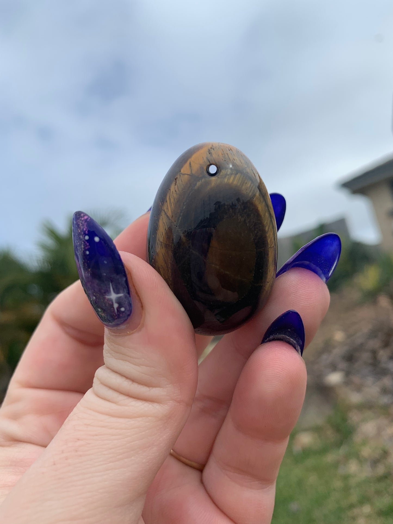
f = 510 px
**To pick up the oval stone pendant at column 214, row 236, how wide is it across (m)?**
About 0.029 m across.

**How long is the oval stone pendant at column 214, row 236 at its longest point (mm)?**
around 43 mm

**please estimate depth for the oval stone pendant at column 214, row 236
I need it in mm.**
Roughly 113 mm.

